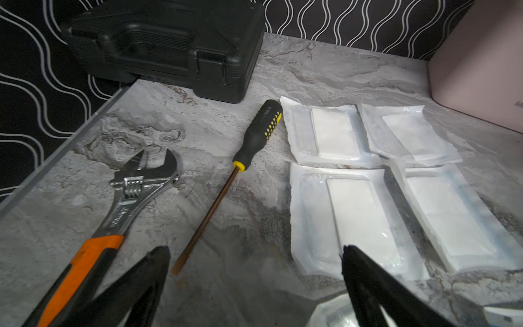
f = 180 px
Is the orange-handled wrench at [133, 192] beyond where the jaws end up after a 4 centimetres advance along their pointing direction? Yep.
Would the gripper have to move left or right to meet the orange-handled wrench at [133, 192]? Left.
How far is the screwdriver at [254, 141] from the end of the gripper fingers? Approximately 12.1 centimetres.
